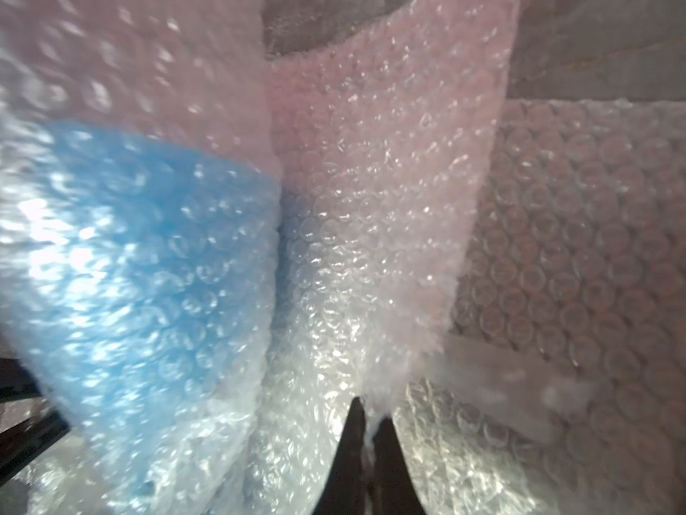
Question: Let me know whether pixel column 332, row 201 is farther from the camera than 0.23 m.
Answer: no

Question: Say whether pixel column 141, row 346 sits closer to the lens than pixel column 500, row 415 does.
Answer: yes

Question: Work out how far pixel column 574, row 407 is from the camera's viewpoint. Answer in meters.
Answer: 0.095 m

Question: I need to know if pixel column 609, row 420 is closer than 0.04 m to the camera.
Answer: no

